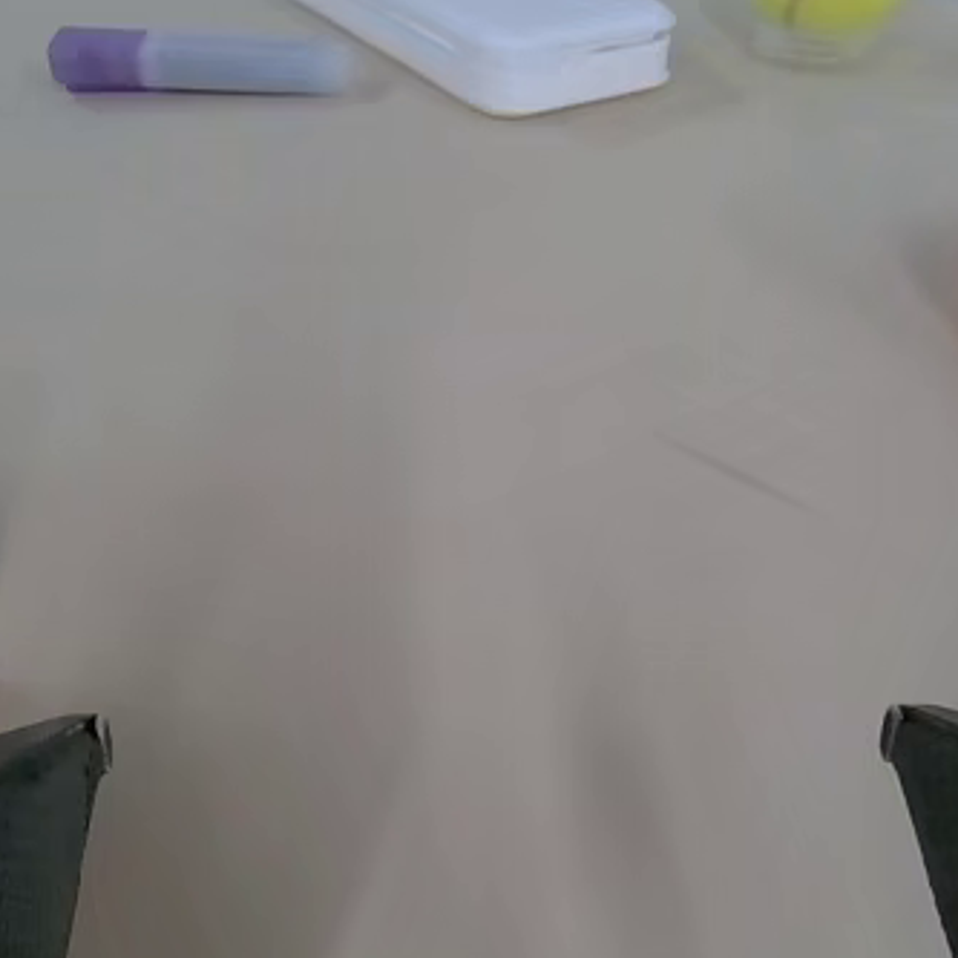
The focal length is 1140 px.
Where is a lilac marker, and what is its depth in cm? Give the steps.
Location: (96, 58)
Opposite edges: (50, 58), (349, 63)
Size in the image = √((349 − 50)² + (63 − 58)²) = 299 px
True size ≈ 10.9 cm
Distance from the camera = focal length × true size / size in the image = 1140 × 10.9 / 299 = 41.6 cm
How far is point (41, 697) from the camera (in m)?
0.20
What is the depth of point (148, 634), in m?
0.21
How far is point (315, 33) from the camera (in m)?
0.47
